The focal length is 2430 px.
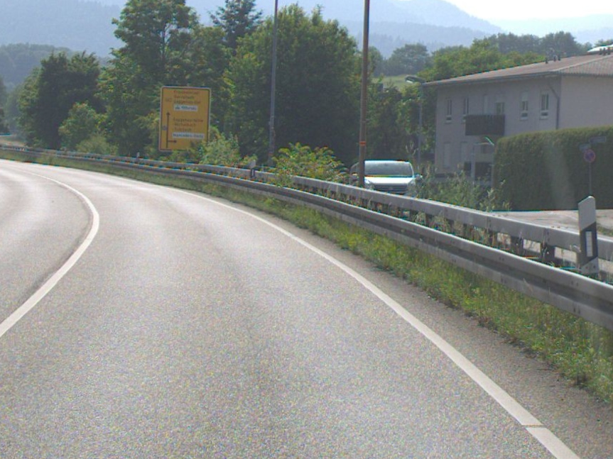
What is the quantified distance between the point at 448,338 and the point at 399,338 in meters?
0.41

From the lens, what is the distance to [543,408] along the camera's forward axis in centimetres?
1481

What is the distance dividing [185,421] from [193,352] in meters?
4.53

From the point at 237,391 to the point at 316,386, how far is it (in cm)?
68

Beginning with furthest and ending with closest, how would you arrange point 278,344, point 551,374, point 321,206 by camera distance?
point 321,206 → point 278,344 → point 551,374

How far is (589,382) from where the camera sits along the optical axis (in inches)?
636

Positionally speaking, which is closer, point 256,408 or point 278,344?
point 256,408

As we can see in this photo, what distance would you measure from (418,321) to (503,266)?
129cm

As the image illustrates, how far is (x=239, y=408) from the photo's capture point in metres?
14.6

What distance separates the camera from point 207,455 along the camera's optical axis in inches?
485

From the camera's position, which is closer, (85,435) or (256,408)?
(85,435)

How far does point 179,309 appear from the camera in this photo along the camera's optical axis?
77.1 ft

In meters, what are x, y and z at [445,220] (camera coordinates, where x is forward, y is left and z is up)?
(30.61, -1.75, 0.12)

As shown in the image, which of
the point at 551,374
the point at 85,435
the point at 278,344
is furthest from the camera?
the point at 278,344

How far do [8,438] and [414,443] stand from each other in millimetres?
2177

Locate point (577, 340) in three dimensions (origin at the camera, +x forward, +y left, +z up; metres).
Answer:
(18.29, -2.03, -0.83)

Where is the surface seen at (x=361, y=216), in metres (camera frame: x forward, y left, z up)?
(42.93, -0.96, 0.23)

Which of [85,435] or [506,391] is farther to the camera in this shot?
[506,391]

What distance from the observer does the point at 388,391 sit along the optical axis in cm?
1582

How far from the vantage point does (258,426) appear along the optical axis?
45.2 ft

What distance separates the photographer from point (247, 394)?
610 inches

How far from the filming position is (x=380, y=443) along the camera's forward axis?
13024 mm

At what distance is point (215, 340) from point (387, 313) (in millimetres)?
3945
